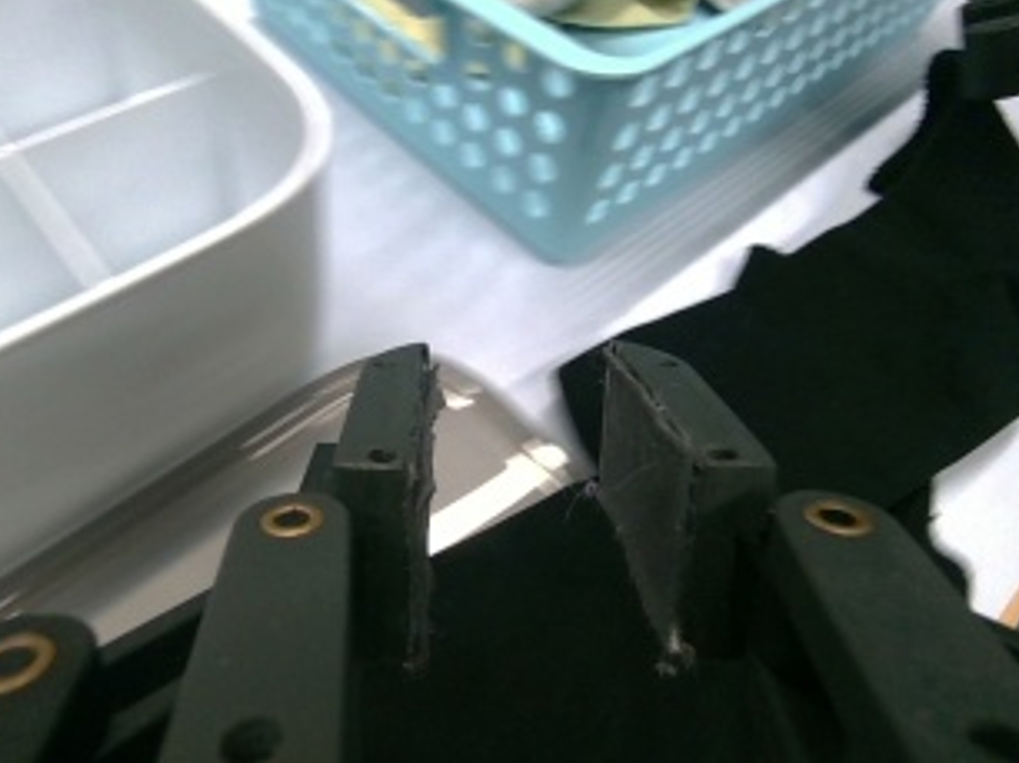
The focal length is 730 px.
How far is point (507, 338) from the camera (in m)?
0.230
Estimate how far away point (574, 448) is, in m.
0.208
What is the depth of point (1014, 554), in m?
0.200
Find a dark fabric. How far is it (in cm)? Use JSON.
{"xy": [867, 348], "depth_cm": 23.1}
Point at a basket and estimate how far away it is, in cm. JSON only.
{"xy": [567, 121], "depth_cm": 20.1}
